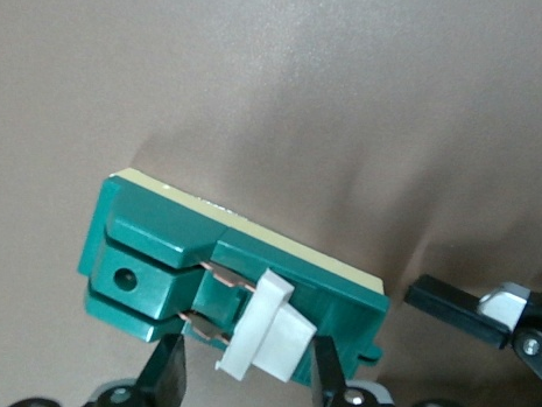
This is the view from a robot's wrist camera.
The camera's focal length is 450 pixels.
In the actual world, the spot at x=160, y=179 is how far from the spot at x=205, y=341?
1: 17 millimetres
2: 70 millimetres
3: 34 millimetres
2
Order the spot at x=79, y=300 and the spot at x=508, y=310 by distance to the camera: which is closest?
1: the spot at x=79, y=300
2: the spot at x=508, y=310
2
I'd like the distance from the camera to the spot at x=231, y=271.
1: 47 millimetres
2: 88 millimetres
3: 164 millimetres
3
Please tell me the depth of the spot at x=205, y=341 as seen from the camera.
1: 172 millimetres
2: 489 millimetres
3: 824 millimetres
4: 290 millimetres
1
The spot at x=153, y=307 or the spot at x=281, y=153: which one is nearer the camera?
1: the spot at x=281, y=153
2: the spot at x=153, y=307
2
